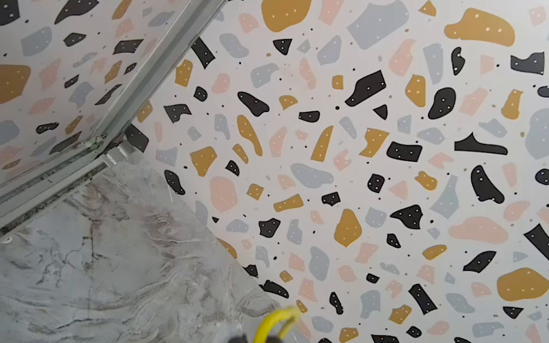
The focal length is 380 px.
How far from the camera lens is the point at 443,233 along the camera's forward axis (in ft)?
1.884

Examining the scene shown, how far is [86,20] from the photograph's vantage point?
0.348 metres

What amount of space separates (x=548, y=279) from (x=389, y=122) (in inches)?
12.04

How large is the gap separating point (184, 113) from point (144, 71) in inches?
3.39

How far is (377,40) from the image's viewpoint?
48.8 cm

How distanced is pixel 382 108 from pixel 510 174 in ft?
0.604

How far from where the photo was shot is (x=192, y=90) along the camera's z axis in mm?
577

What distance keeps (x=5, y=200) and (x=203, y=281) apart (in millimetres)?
281

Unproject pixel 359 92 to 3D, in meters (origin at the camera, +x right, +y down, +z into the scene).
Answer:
(0.114, -0.101, 0.520)

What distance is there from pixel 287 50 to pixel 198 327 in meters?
0.373

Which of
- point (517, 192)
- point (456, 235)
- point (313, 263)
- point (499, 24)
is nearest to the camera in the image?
point (499, 24)

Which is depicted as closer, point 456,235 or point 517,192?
point 517,192

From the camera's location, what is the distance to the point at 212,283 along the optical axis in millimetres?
594

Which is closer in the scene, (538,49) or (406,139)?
(538,49)

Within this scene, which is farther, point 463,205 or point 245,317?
point 245,317

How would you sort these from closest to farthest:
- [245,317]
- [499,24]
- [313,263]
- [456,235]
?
[499,24]
[456,235]
[245,317]
[313,263]

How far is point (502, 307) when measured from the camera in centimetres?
59.8

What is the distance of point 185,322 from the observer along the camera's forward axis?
522 millimetres

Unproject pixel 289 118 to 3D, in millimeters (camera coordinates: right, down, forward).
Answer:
(21, -73, 558)

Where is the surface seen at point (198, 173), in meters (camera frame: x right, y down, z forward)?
(-0.127, 0.002, 0.635)

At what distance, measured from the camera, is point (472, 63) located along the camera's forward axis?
47.3cm

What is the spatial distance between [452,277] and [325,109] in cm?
30.7

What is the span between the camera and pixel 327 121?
54.7cm
